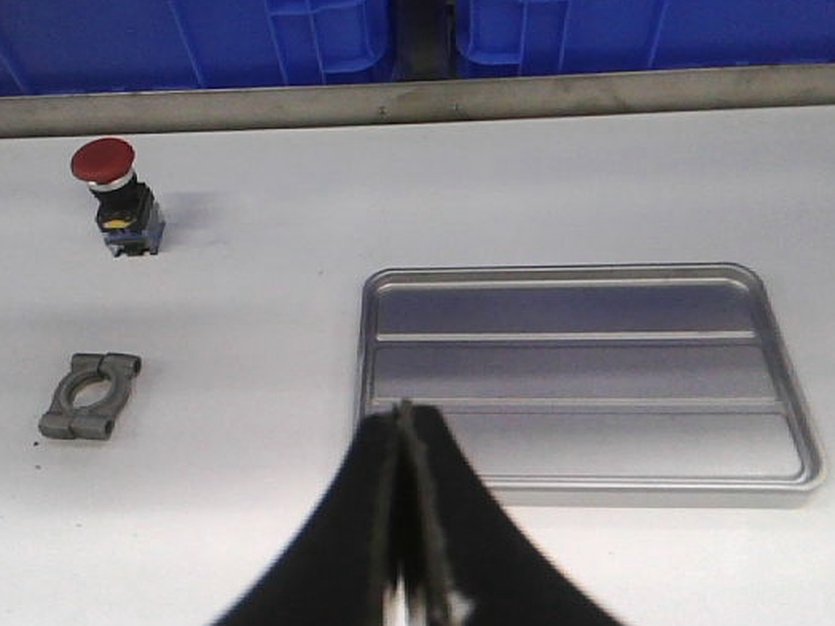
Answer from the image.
Distance from the fingertips to the tray at (588, 381): 13.1 inches.
